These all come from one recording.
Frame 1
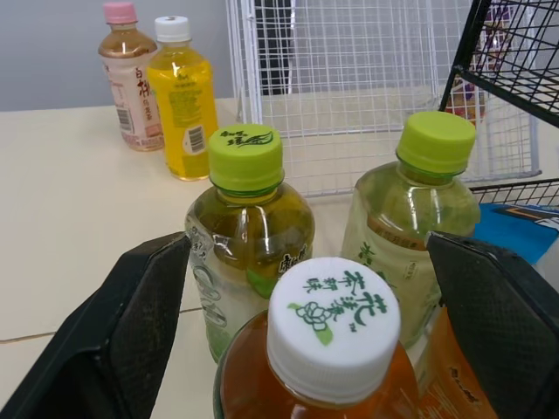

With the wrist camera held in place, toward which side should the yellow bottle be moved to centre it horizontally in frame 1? Right
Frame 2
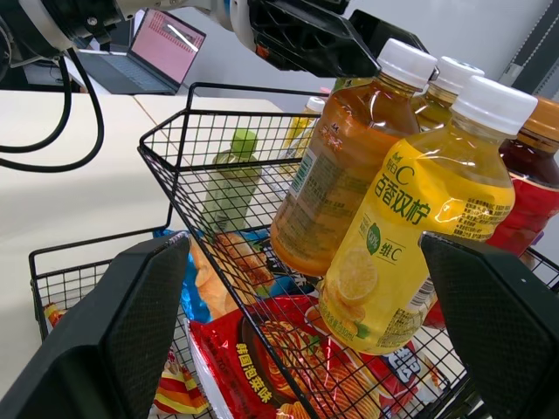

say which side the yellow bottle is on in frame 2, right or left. Right
